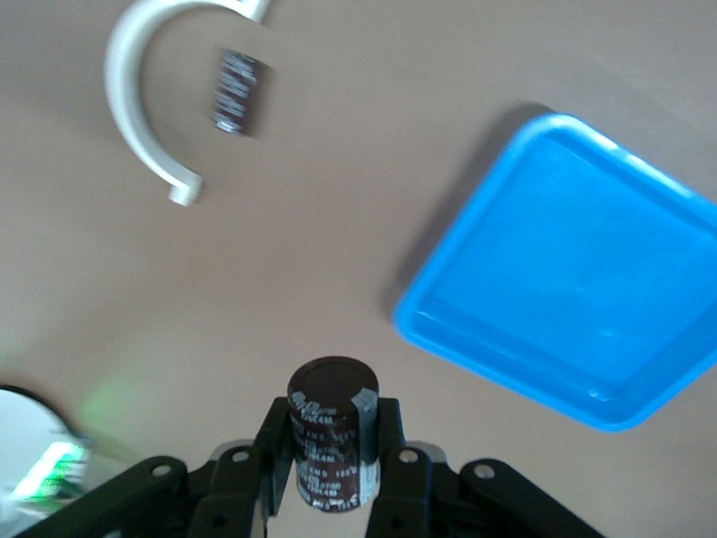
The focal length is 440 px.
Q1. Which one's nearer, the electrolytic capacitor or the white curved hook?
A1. the electrolytic capacitor

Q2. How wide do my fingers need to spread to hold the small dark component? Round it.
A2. about 3 cm

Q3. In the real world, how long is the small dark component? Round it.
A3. about 6 cm

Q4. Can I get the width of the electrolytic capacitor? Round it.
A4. about 3 cm

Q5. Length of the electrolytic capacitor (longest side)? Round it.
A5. about 5 cm

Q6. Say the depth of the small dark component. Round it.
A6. about 36 cm

